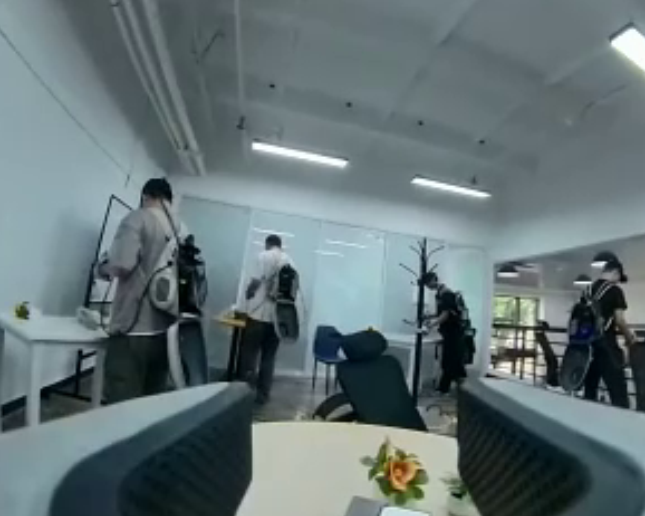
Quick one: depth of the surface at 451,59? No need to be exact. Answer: roughly 303 centimetres
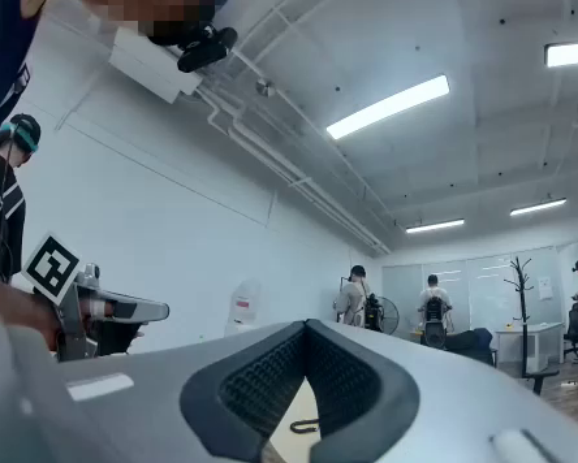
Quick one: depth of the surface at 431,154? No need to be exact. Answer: roughly 278 centimetres
